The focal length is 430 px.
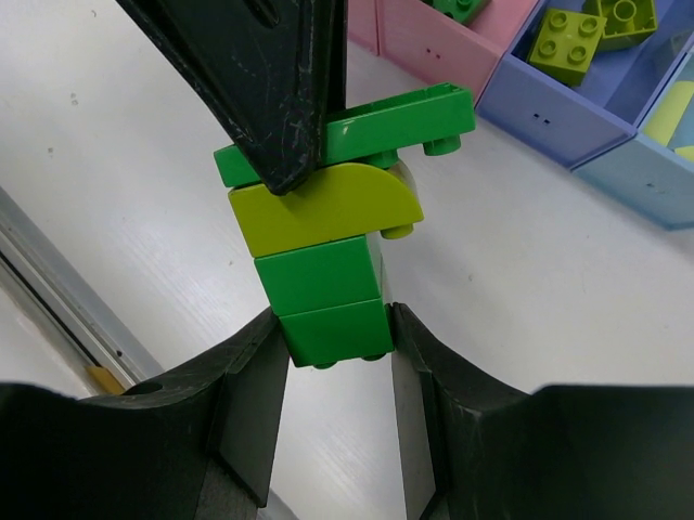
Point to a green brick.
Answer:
(461, 7)

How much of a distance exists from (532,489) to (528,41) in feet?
0.91

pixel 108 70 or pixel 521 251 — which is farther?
pixel 108 70

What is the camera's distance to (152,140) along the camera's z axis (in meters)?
0.30

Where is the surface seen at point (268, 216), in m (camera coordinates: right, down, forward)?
(-0.023, -0.011, 0.113)

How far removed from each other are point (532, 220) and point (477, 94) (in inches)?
3.45

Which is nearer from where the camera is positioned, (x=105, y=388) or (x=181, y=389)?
(x=181, y=389)

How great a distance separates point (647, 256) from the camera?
271 mm

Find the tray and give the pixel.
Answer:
(542, 114)

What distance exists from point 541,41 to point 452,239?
0.12 metres

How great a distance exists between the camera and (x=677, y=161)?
7.84 inches

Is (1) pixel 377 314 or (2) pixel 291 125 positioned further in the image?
(1) pixel 377 314

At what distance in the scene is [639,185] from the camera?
0.798ft

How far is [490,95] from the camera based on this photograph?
25.0cm

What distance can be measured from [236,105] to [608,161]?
22.2 cm

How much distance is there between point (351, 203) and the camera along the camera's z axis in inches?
4.32

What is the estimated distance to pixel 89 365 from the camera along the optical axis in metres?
0.30

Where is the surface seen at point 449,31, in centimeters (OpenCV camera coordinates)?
(4.7, -11.4, 21.3)

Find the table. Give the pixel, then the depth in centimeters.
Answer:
(522, 282), 27.6 centimeters

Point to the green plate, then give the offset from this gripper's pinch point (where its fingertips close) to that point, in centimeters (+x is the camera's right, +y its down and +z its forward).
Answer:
[401, 114], offset (1.6, -5.2, -5.1)

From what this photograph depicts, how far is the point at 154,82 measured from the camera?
0.30m
